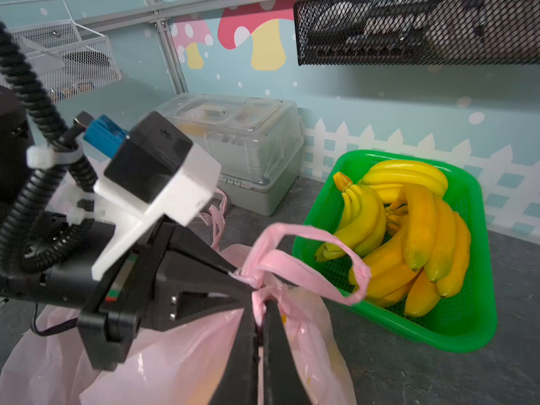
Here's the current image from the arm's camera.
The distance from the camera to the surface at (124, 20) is 56.5cm.
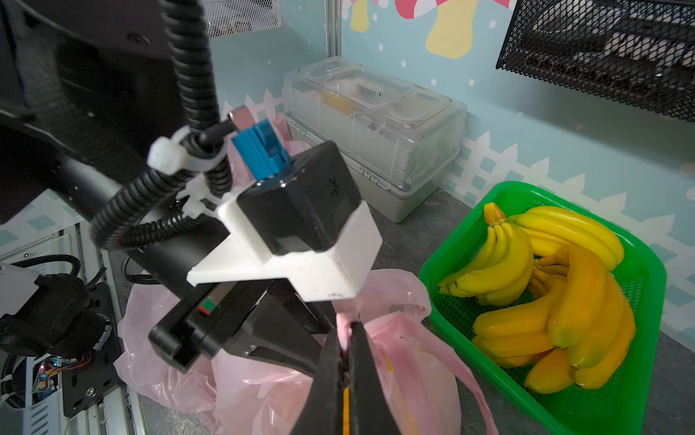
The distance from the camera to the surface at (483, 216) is 47.3cm.
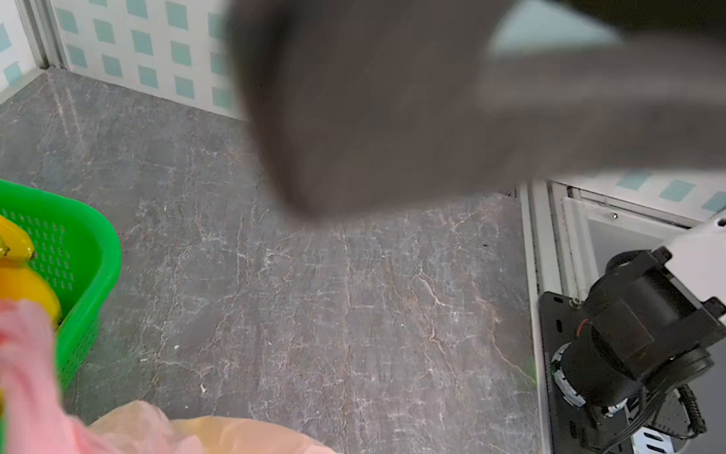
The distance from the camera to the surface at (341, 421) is 36.8cm.
